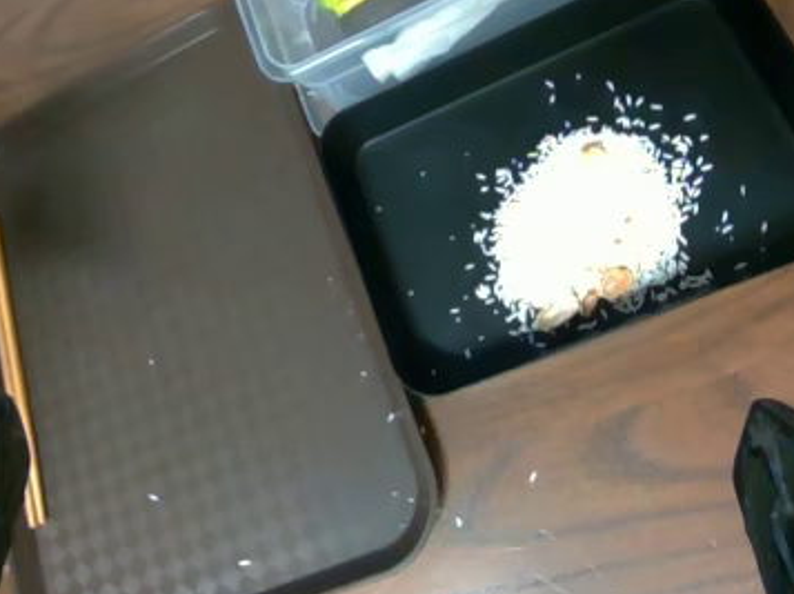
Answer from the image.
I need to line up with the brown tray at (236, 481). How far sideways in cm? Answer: 8.8 centimetres left
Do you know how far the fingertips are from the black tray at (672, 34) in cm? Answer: About 41.9 centimetres
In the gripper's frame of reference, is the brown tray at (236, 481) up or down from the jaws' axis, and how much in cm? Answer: 28.7 centimetres down
